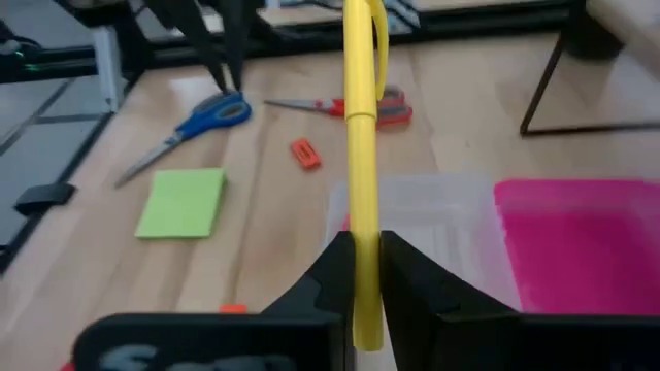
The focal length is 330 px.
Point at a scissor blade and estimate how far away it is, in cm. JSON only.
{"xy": [170, 143], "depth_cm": 40.6}
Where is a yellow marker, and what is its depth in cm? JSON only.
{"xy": [363, 91], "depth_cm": 10.7}
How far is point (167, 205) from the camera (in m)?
0.334
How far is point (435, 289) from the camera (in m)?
0.066
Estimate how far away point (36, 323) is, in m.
0.280
